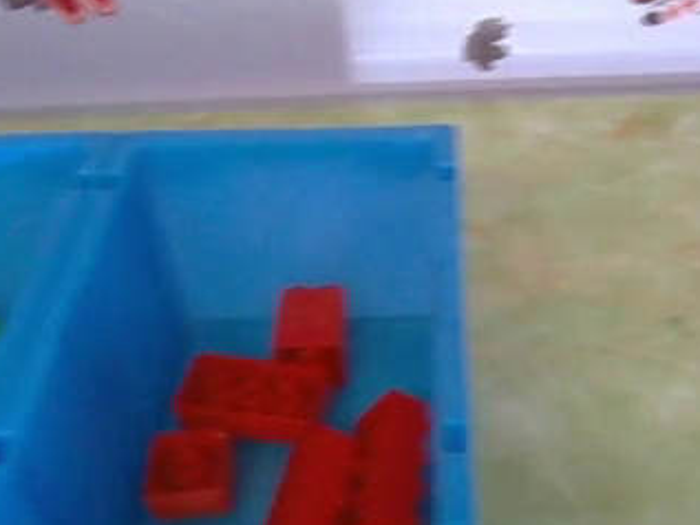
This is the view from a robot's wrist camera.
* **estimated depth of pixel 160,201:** 410 millimetres
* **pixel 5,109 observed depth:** 672 millimetres
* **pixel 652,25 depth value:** 599 millimetres
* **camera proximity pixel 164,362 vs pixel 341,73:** Pixel 164,362
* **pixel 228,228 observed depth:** 417 millimetres
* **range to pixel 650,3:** 588 millimetres
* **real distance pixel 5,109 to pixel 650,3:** 476 millimetres
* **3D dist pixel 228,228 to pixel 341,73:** 259 millimetres
